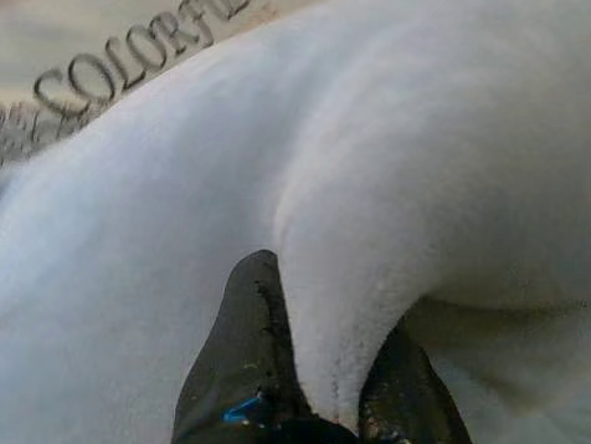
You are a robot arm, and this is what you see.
Depth to the spot at pixel (x=275, y=146), please. Reply in plain English. Answer: Along the camera's viewing axis, the spot at pixel (x=275, y=146) is 108 mm out.
Please give distance of the spot at pixel (x=195, y=199) from the spot at pixel (x=333, y=275). Reply in plain English. Answer: The spot at pixel (x=333, y=275) lies at a distance from the spot at pixel (x=195, y=199) of about 49 mm.
How far apart are the spot at pixel (x=256, y=290) and the spot at pixel (x=150, y=245) in real space, point to point? Reply in plain English. Answer: The estimated distance from the spot at pixel (x=150, y=245) to the spot at pixel (x=256, y=290) is 43 mm.
Between the spot at pixel (x=193, y=193) and the spot at pixel (x=275, y=146), what's the distance? Reply in plain English. Answer: The actual distance between the spot at pixel (x=193, y=193) and the spot at pixel (x=275, y=146) is close to 20 mm.
Work out how far the spot at pixel (x=195, y=199) is from the camera's viewpoint. Reply in plain English. Answer: The spot at pixel (x=195, y=199) sits 108 mm from the camera.
For this image, is the spot at pixel (x=193, y=193) less than 200 mm away from the camera? Write 1 for yes and 0 for no. Answer: 1
